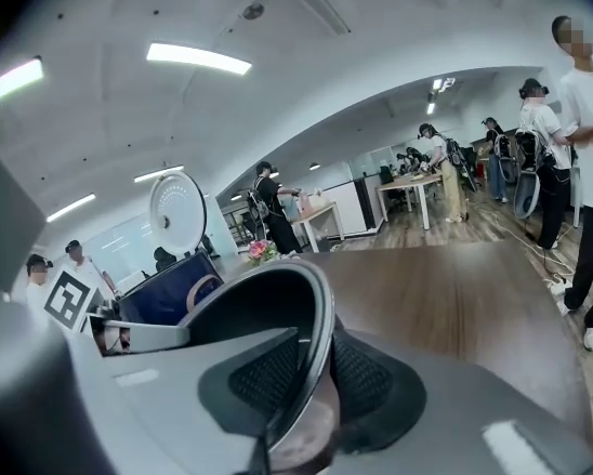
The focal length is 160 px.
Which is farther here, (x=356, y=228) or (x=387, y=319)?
(x=356, y=228)

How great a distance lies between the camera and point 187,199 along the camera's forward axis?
0.449m

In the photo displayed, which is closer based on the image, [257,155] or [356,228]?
[356,228]

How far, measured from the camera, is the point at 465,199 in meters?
1.706

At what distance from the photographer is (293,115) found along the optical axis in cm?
263.1

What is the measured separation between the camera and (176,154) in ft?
13.300

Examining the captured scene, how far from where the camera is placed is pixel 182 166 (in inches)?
149.95

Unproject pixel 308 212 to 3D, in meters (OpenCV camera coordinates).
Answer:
(0.186, -0.381, 2.479)

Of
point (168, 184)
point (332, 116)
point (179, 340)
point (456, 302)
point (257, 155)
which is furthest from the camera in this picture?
point (257, 155)

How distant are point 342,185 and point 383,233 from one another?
1.054 metres

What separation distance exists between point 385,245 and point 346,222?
89.1cm

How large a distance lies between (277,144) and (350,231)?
2225mm

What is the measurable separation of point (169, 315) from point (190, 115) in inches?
174.43

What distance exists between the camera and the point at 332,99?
2.138 meters

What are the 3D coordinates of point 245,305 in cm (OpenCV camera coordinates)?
(-6.4, 8.2, 18.9)

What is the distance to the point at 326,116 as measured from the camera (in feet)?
7.622

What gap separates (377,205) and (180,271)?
3115 mm

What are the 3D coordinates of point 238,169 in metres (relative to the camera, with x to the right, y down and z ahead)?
(-1.513, -1.763, 4.055)

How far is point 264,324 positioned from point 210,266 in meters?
0.281

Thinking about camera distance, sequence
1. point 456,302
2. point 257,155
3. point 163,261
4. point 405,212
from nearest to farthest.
point 456,302 → point 163,261 → point 405,212 → point 257,155

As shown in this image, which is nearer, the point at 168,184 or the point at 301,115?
the point at 168,184

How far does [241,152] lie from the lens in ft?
12.278

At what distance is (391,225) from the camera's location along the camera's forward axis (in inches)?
105.44
